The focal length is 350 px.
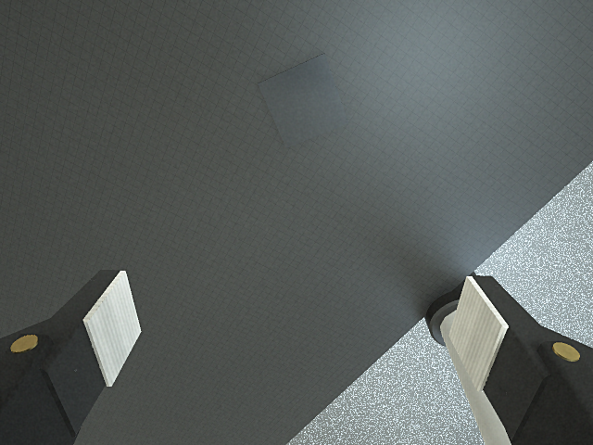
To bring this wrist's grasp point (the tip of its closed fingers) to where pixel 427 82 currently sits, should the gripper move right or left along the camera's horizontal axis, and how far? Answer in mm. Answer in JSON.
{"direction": "right", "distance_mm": 124}

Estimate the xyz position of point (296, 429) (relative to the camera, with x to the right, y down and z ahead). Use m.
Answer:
(0.001, 0.366, 0.613)

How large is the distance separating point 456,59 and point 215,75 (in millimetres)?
224

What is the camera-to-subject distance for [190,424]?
622mm

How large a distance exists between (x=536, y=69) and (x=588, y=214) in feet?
3.36

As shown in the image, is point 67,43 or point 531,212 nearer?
point 67,43

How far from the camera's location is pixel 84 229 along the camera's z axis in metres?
0.43

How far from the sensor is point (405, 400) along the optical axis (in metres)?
1.55

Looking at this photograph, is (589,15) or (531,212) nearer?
(589,15)

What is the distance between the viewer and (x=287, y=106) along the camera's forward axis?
1.115ft

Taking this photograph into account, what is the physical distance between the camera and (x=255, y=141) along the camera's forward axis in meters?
0.36

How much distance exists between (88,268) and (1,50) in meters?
0.26

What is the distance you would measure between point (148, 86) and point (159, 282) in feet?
0.82

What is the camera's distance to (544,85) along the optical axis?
1.057 feet

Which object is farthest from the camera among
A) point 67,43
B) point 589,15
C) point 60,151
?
point 60,151

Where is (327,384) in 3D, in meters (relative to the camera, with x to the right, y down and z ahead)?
(0.049, 0.256, 0.548)

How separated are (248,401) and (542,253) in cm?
107.5

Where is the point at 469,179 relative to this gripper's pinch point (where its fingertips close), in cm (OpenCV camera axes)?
(18.5, -7.1, 26.6)

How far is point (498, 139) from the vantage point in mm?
348

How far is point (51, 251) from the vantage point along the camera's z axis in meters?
0.45

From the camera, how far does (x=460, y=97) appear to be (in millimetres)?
331

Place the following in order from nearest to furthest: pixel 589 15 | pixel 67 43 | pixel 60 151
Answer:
pixel 589 15 < pixel 67 43 < pixel 60 151

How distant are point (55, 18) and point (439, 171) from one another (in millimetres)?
398

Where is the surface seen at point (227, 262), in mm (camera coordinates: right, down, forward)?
(-88, 51, 442)

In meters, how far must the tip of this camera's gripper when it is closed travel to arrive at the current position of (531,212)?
0.39
